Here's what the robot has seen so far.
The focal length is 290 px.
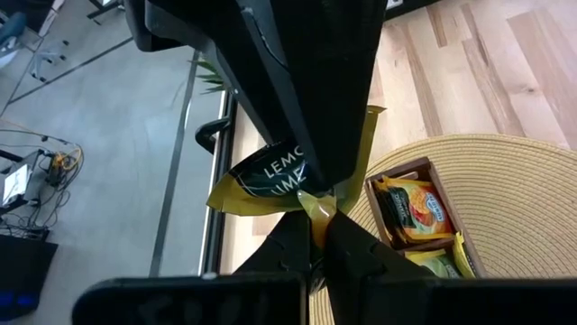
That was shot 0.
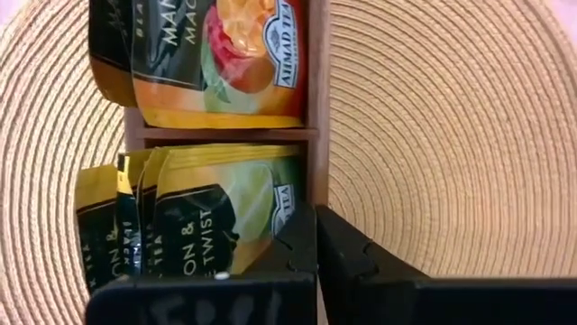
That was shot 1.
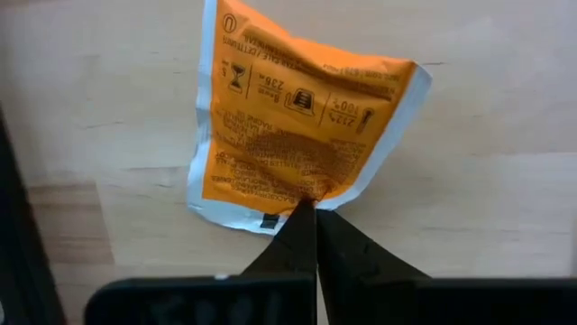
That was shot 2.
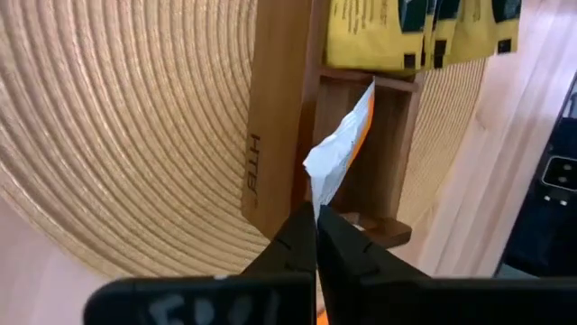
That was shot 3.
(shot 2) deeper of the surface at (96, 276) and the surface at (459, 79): surface at (96, 276)
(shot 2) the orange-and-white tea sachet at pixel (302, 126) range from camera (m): 0.09
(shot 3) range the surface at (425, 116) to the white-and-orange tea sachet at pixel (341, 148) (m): 0.18
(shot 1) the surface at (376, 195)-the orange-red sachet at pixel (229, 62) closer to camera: orange-red sachet at pixel (229, 62)
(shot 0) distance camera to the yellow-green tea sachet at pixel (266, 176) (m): 0.09
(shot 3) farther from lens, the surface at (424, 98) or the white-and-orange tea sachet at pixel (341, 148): surface at (424, 98)
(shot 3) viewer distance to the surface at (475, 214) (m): 0.36
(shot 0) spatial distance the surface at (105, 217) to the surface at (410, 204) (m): 2.30
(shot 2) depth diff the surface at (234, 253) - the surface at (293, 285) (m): 0.08
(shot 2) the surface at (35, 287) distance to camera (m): 0.13
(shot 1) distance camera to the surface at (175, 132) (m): 0.09
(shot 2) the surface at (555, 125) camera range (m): 0.09
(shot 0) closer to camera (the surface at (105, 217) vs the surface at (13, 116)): surface at (105, 217)
